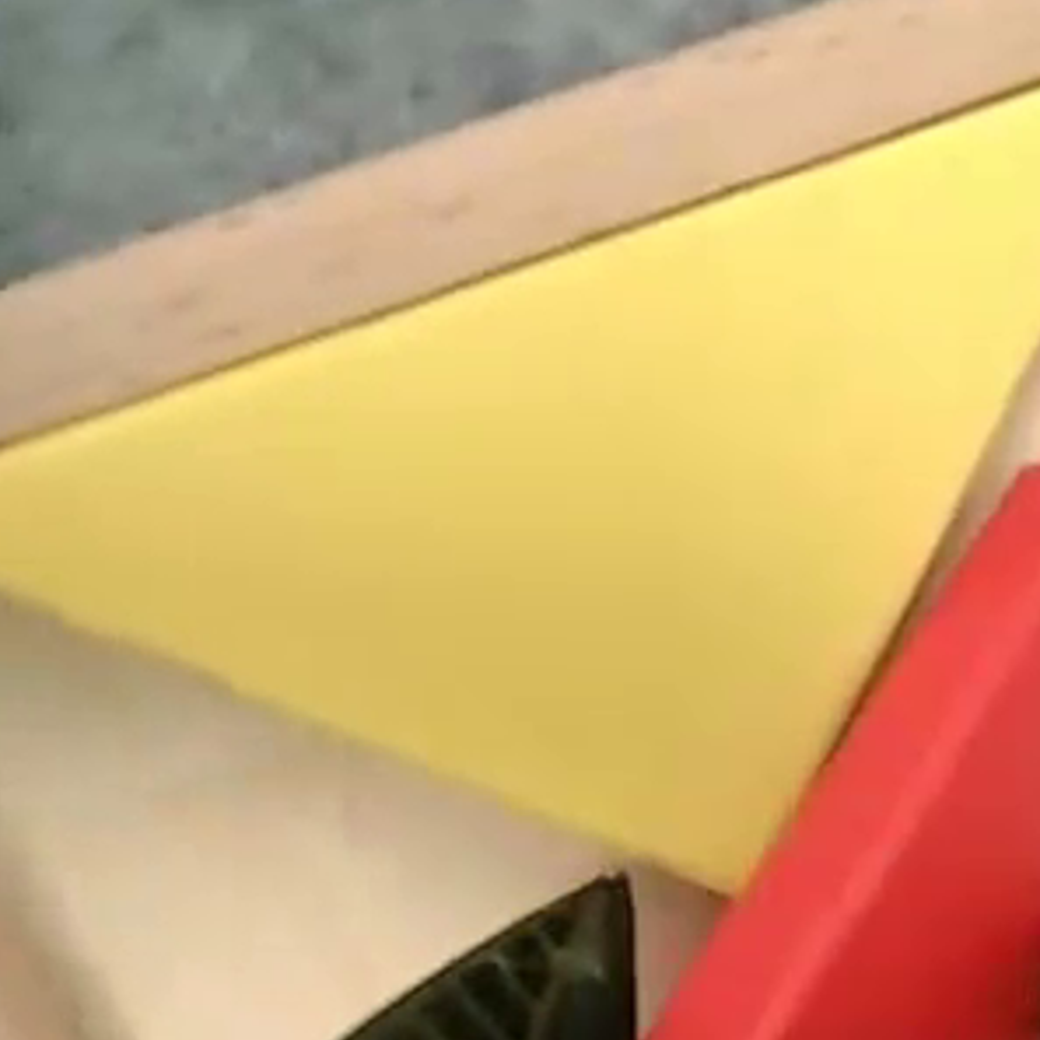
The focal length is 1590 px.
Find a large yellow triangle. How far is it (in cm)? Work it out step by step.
Position in the image: (530, 512)
Endpoints: (503, 275), (715, 887)
Span in pixels = √((715 − 503)² + (887 − 275)²) = 648 px
Actual span ≈ 4.8 cm
Distance = focal length × actual span / span in pixels = 1590 × 4.8 / 648 = 11.8 cm
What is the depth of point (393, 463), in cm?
11.2
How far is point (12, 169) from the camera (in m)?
0.112
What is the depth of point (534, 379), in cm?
11.2
